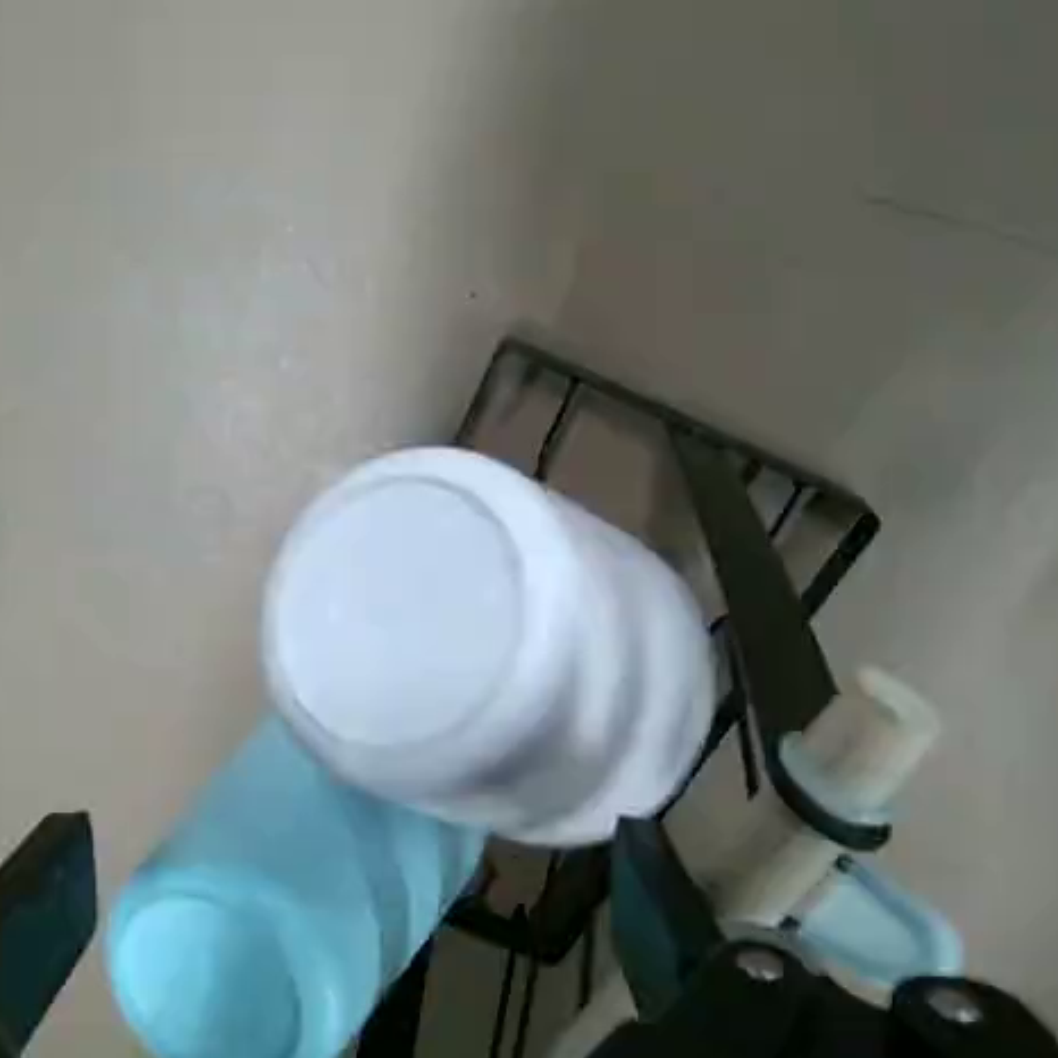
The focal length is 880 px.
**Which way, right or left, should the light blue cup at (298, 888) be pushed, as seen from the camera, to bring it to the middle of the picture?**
right

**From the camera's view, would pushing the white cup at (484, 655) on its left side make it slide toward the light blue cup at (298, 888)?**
no

